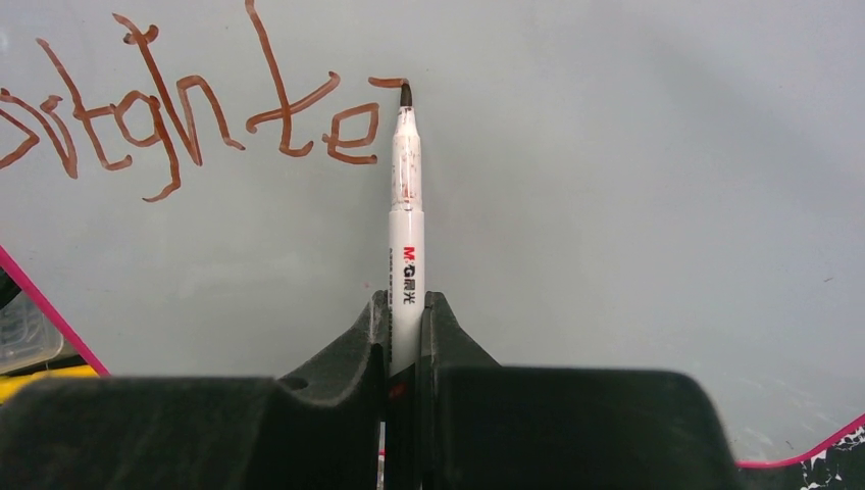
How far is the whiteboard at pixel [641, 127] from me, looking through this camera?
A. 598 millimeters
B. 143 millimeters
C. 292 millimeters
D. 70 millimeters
B. 143 millimeters
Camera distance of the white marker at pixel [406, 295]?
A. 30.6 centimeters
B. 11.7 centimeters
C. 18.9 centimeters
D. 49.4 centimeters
B. 11.7 centimeters
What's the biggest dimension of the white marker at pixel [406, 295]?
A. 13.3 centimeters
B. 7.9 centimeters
B. 7.9 centimeters
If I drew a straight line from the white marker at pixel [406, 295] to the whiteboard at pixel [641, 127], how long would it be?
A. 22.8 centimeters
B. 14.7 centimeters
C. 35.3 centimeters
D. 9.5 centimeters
D. 9.5 centimeters
